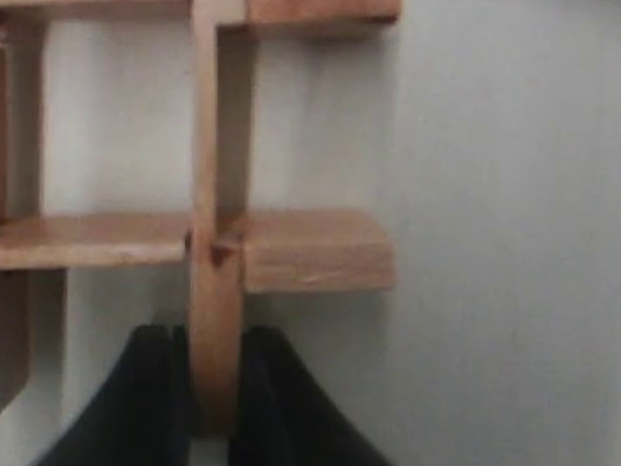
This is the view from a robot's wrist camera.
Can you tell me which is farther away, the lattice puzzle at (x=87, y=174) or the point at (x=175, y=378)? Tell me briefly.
The lattice puzzle at (x=87, y=174), I'd say.
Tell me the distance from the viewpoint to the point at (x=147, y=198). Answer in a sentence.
It's about 4.9 in away.
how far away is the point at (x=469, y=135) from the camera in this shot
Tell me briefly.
Looks like 4.8 in.
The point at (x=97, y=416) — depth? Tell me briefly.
3.5 in.
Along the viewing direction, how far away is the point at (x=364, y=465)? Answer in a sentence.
The camera is 3.3 in from the point at (x=364, y=465).
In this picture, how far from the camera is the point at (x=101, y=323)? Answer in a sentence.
I'd say 5.0 in.
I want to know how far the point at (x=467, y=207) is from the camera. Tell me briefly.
4.8 in from the camera.
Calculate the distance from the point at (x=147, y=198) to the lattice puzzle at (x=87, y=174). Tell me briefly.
About 0.4 in apart.
